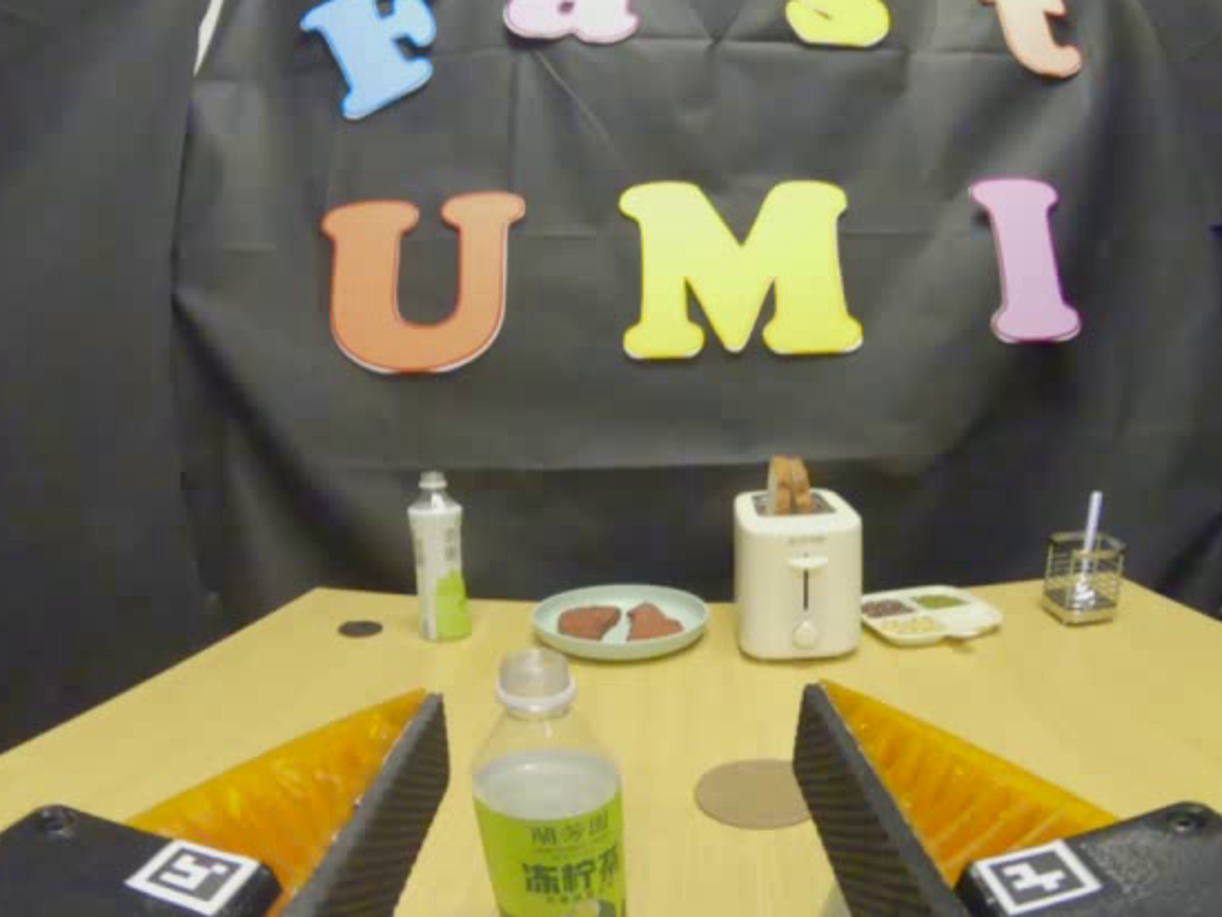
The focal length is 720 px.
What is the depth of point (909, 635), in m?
0.687
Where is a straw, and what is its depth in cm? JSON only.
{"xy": [1094, 517], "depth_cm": 74.5}
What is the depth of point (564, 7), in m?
1.027
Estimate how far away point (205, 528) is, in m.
0.920
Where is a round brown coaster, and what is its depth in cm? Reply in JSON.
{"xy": [751, 793], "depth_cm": 42.8}
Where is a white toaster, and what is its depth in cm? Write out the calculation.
Pixel: (795, 573)
Opposite edges: (737, 575), (860, 575)
Size in the image = 860 - 737 = 123 px
Actual size ≈ 12.3 cm
Distance from the camera = focal length · actual size / size in the image = 720 · 12.3 / 123 = 72.0 cm
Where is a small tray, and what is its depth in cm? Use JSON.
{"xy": [927, 617], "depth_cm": 73.4}
